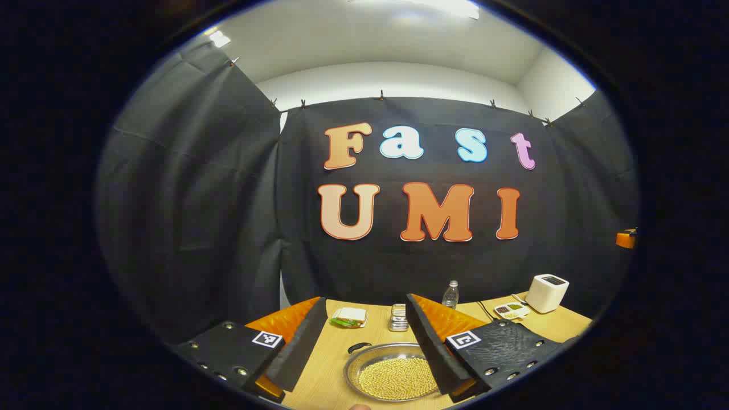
[request] distance from camera to the spot at (263, 162)? (in mm) No need to be exact. Tell me briefly.
[reply] Around 943 mm.
[request] What depth would a depth sensor at the camera report for the spot at (407, 222)? (in mm) No need to be exact. Tell me briefly.
[reply] About 875 mm from the camera.
[request] Tell me how far it is between the spot at (383, 78) and the spot at (407, 222). (in mm) No need to be exact. Answer in a sentence.
[reply] My estimate is 1257 mm.
